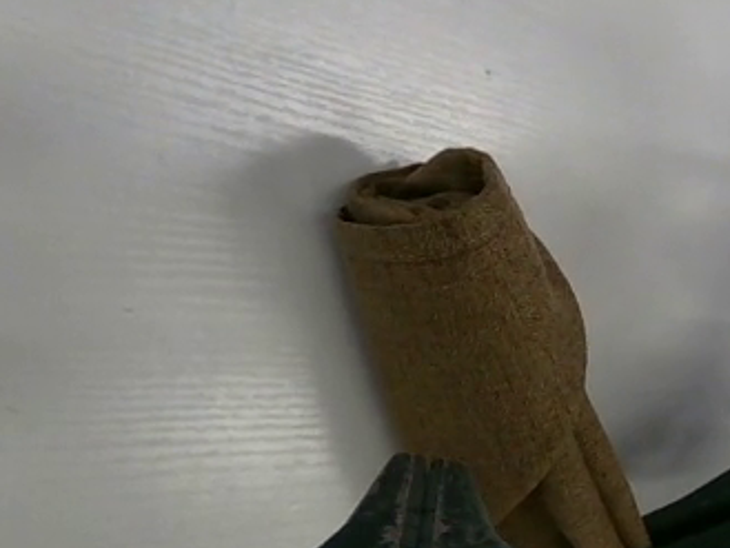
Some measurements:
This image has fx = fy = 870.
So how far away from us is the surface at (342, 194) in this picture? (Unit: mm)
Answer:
264 mm
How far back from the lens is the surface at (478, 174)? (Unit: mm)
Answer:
252 mm
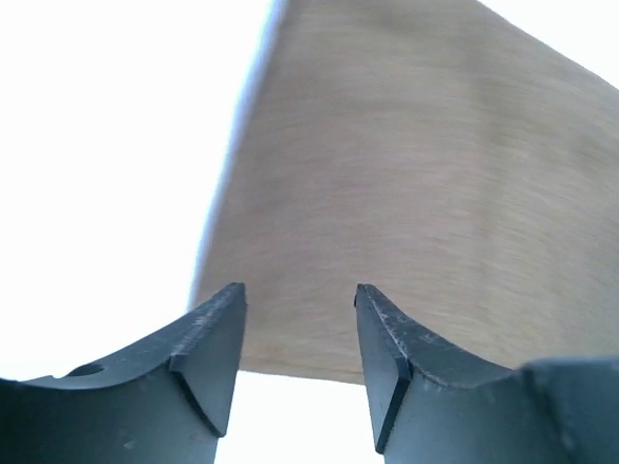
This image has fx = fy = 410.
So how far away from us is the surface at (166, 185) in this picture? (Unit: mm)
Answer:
209 mm
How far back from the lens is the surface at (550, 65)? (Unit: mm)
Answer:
245 mm
